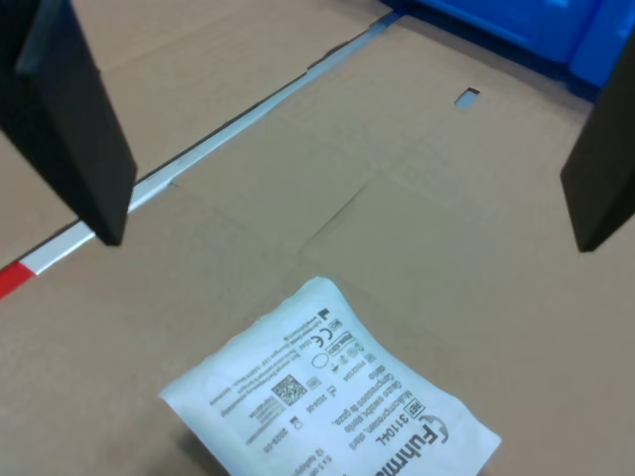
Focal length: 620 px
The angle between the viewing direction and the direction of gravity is 45 deg.
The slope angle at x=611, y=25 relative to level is 79 deg.
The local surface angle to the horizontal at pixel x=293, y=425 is 4 deg.
